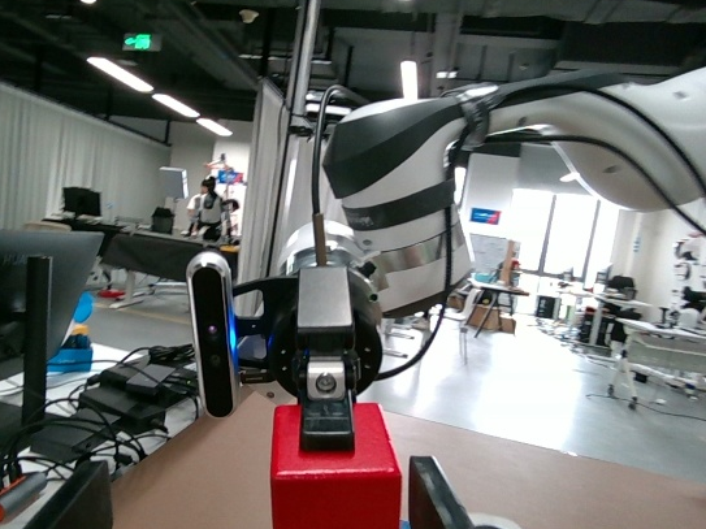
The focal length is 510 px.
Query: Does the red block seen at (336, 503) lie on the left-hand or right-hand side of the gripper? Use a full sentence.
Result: In the photo, the red block seen at (336, 503) is found to the right of the gripper.
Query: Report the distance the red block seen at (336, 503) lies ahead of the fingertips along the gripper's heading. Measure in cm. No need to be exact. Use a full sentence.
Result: Along the gripper's pointing direction, the red block seen at (336, 503) lies ahead of the fingertips by 9 centimeters.
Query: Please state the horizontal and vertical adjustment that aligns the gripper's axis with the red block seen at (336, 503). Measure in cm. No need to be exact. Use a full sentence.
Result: To line the gripper up with the red block seen at (336, 503) in its own frame, it should move 3 centimeters to the right and 6 centimeters down.
